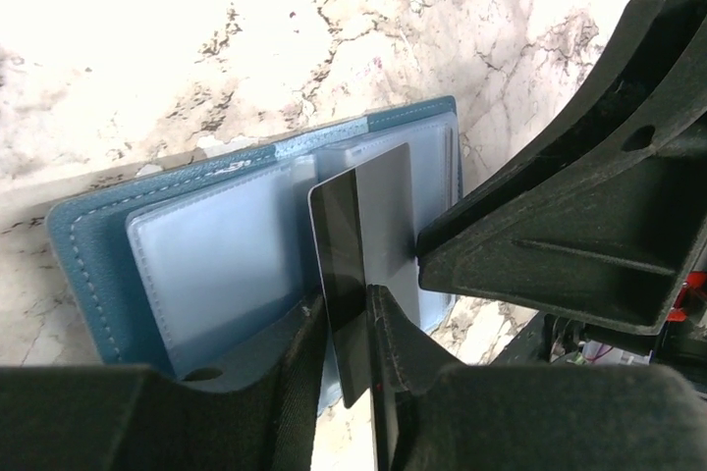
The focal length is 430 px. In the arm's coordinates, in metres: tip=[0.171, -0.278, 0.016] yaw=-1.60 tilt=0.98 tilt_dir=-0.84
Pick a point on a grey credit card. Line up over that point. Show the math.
Grey credit card: pixel (361, 201)
Where the gripper would land: (346, 293)
Gap right in the picture ≈ 0.001 m
Gap up in the picture ≈ 0.033 m
Picture right, in the arm's axes = (cos(yaw), sin(yaw)) = (cos(-1.60), sin(-1.60)) = (-0.029, -1.000)
Picture up, in the arm's axes = (-sin(yaw), cos(yaw)) = (1.000, -0.029)
Move = gap right × picture right + gap up × picture up = 0.001 × (-0.029, -1.000) + 0.033 × (1.000, -0.029) = (0.033, -0.002) m
Target = tip + move = (0.171, -0.278) + (0.033, -0.002) = (0.204, -0.280) m
Distance to move = √(0.033² + (-0.002)²) = 0.033 m
Lined up before moving (within 0.02 m)? 0.033 ≥ 0.02, so no
